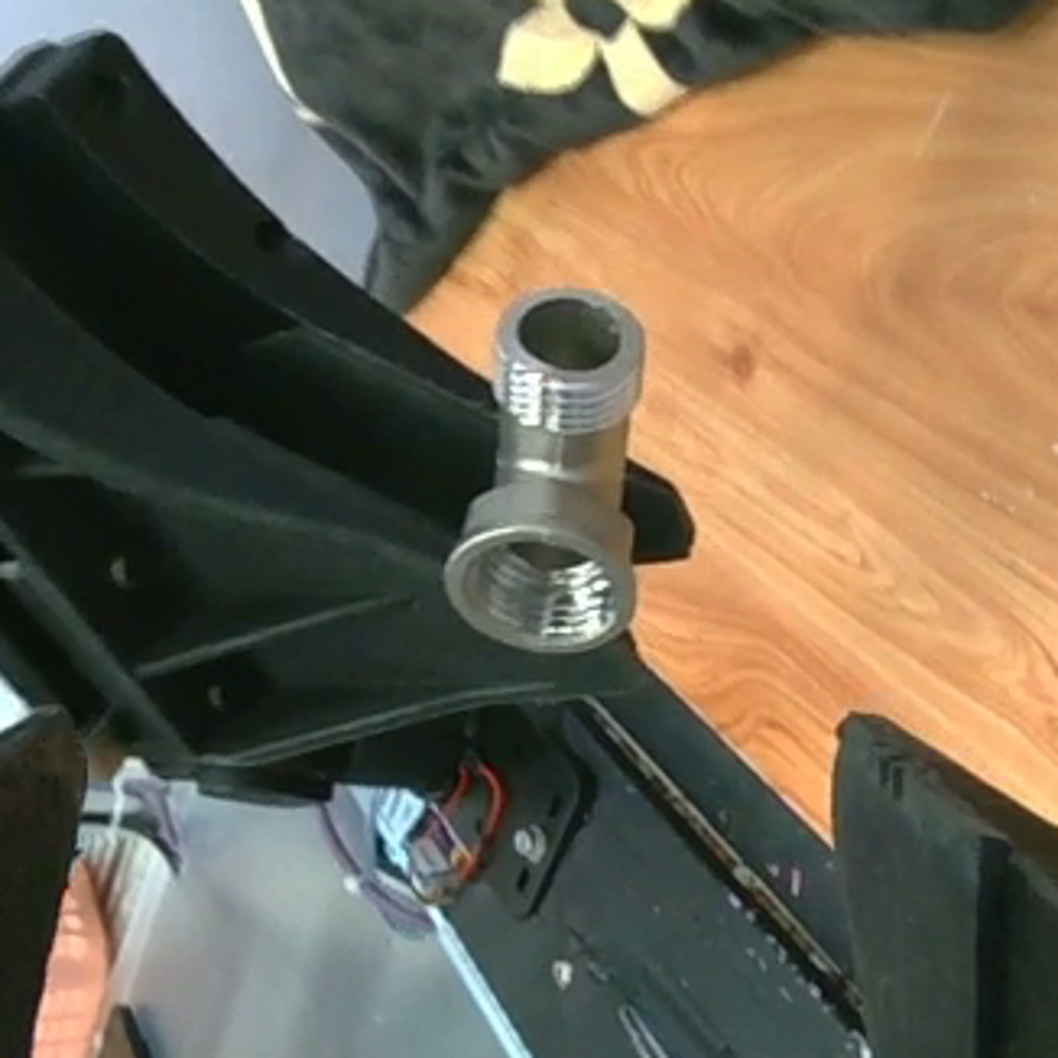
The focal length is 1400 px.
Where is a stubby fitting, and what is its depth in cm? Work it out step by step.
Position in the image: (543, 556)
Edge pixels: (540, 650), (549, 293)
Size in the image = √((549 − 540)² + (650 − 293)²) = 357 px
Real size ≈ 4.8 cm
Depth = focal length × real size ÷ size in the image = 1400 × 4.8 ÷ 357 = 18.8 cm
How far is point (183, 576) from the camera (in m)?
0.219
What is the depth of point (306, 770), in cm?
52.6
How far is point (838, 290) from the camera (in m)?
0.468
